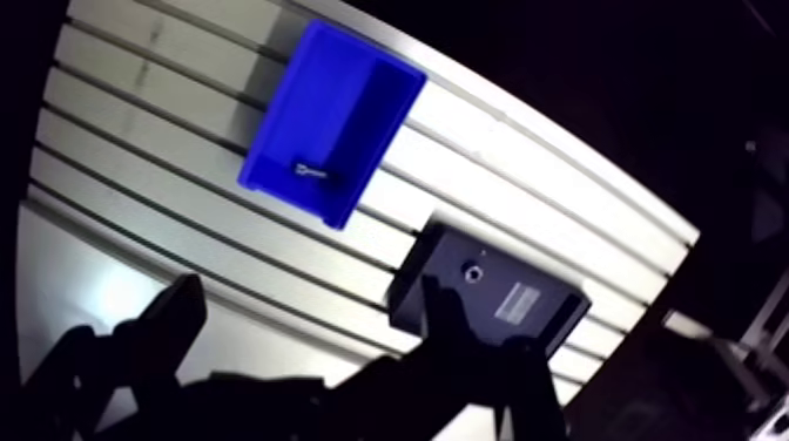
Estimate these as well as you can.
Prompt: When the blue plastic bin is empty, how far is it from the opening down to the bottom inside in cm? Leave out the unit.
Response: 7

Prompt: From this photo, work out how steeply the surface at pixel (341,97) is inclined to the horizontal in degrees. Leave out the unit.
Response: 2

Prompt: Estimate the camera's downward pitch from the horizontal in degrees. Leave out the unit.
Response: 67

